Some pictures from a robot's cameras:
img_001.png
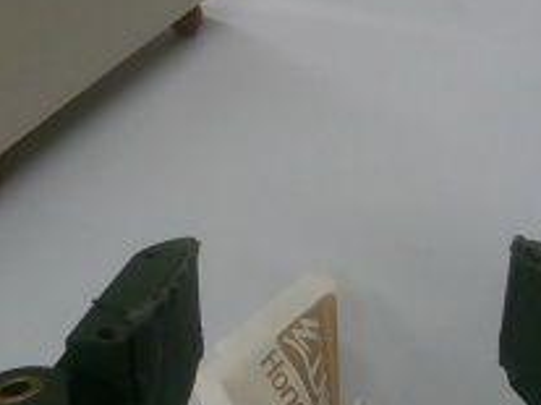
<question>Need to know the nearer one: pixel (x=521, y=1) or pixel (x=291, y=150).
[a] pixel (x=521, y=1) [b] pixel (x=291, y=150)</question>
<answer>[b]</answer>
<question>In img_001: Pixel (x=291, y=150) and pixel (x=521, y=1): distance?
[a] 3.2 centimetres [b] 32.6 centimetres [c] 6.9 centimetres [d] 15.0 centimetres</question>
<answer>[d]</answer>
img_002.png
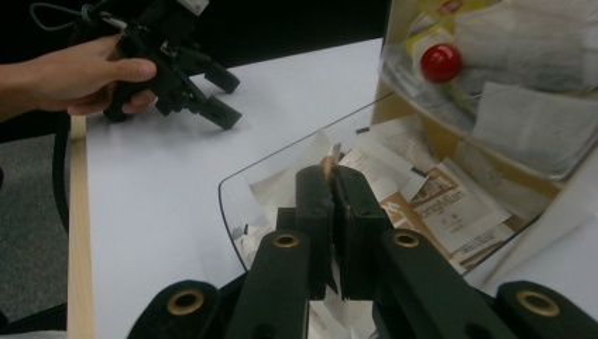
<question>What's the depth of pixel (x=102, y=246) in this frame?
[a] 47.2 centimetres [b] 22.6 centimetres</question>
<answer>[b]</answer>
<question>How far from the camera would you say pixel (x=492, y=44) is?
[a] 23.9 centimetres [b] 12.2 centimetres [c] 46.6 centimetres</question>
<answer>[b]</answer>
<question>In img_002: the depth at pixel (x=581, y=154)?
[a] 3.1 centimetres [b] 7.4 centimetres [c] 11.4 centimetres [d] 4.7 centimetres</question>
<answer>[c]</answer>
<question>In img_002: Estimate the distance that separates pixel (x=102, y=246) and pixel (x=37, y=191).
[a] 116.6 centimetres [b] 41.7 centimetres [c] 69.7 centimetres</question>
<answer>[a]</answer>
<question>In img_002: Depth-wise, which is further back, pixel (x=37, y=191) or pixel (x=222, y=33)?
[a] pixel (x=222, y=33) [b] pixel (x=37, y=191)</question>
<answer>[b]</answer>
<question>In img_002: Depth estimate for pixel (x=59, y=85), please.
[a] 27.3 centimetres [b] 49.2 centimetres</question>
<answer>[a]</answer>
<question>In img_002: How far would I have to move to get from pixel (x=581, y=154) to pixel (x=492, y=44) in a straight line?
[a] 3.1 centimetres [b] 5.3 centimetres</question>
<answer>[b]</answer>
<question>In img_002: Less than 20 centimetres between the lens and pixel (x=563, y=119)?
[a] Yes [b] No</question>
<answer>[a]</answer>
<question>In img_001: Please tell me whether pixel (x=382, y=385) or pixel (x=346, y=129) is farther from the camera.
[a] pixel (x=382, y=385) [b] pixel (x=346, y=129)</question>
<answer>[b]</answer>
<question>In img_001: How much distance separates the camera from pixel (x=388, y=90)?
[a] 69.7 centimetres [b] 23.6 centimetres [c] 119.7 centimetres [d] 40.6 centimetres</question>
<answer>[b]</answer>
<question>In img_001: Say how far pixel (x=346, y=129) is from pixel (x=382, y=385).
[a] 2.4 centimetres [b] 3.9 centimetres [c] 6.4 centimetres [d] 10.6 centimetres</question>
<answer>[d]</answer>
